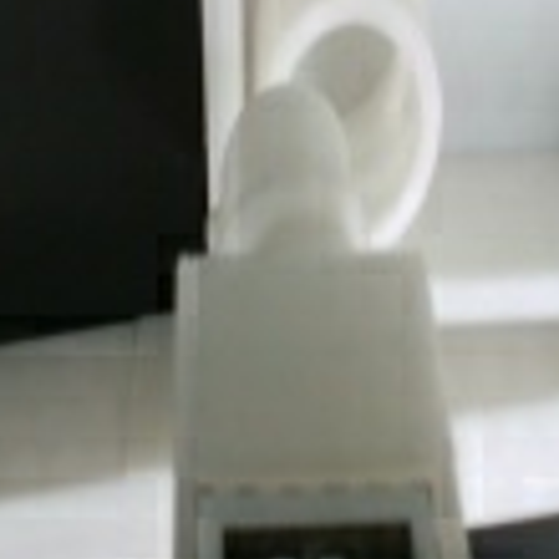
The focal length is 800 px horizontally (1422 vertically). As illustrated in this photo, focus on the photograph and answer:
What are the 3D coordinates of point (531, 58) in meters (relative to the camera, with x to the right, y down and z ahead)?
(0.053, -0.026, 0.170)

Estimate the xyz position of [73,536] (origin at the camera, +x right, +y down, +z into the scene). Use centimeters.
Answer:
(-4.5, 3.2, 17.5)

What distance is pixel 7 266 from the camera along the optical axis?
18.5cm

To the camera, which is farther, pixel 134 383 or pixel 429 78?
pixel 134 383

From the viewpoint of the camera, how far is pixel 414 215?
16.6 cm

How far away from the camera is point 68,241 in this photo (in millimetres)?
183

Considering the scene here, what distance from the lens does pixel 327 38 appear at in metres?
0.162

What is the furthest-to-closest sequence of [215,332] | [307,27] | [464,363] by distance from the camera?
[464,363] → [307,27] → [215,332]

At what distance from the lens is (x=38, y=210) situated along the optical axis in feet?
0.590

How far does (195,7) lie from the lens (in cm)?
16.5

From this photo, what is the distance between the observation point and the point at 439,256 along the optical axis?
16.4 centimetres

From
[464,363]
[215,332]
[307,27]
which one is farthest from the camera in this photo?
[464,363]

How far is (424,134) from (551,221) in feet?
0.162

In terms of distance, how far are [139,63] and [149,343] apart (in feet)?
0.129

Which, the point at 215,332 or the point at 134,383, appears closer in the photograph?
the point at 215,332

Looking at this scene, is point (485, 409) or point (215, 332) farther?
point (485, 409)

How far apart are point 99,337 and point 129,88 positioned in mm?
39

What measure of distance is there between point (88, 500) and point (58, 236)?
3.5 centimetres

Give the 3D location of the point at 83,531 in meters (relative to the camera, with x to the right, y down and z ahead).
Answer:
(-0.043, 0.031, 0.175)

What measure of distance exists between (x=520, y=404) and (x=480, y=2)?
1.90 inches

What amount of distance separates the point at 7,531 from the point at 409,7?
0.343 feet

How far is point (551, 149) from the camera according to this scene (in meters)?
0.178

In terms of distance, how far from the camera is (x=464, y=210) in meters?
0.174
